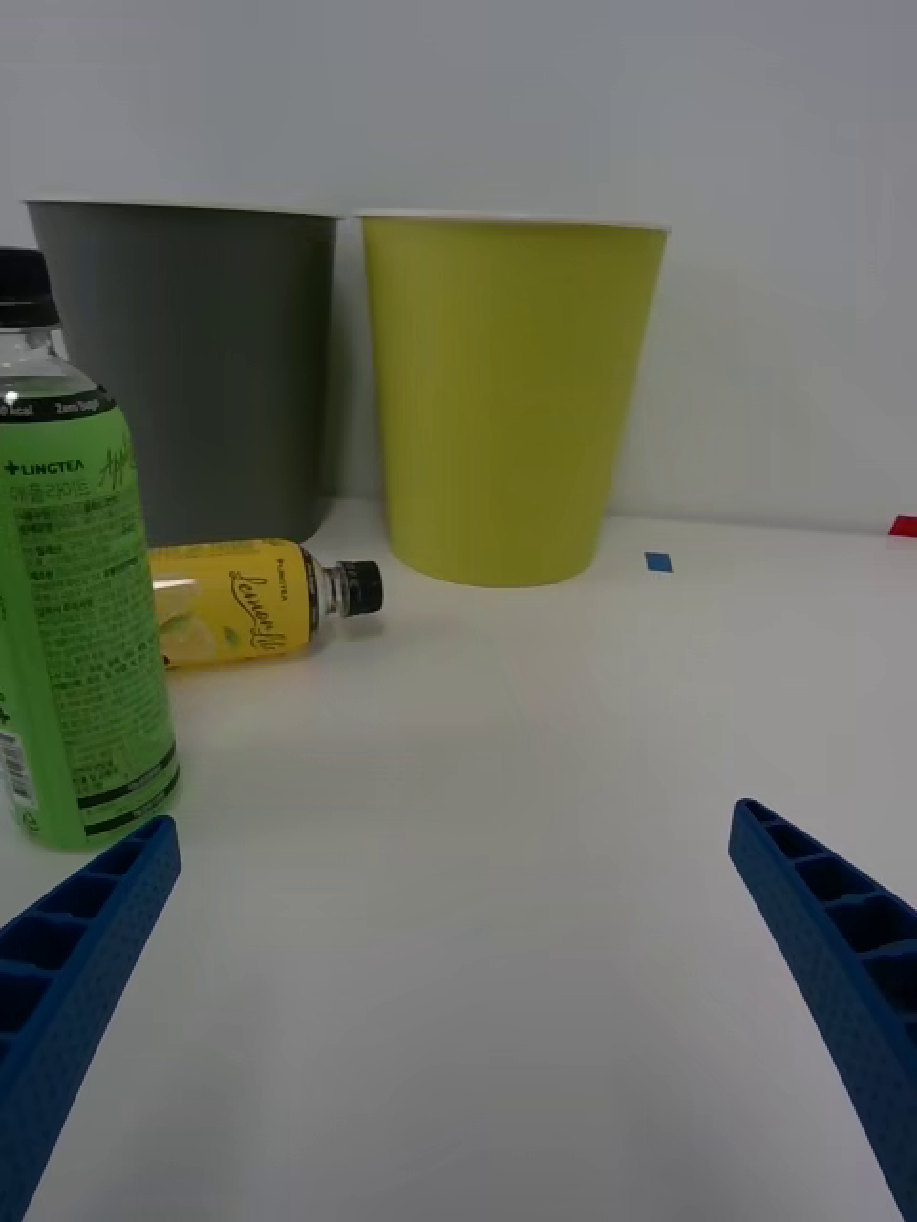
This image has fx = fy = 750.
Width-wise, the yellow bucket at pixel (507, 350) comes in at 169 mm.
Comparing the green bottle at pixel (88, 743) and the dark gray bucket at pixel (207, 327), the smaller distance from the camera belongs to the green bottle.
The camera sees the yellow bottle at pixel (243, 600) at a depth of 387 mm.
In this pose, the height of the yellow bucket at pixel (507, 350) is 225 mm.
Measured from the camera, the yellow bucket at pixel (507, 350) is 441 mm away.
